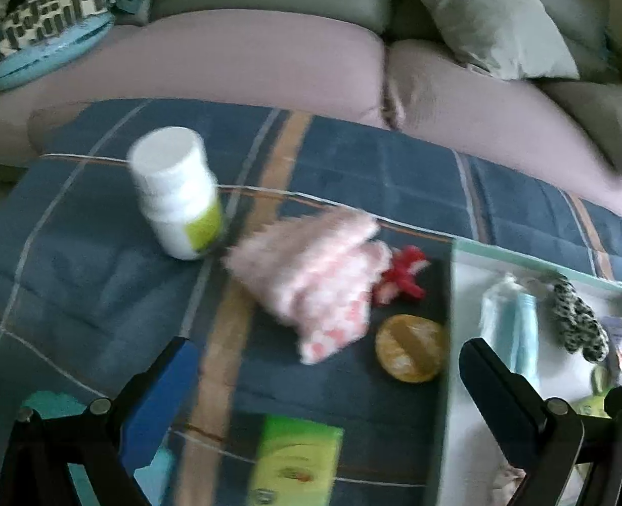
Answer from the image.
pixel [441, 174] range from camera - 13 in
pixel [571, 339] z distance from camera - 8 in
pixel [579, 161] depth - 16 in
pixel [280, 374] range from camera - 8 in
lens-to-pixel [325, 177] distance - 11 in
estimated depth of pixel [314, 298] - 8 in
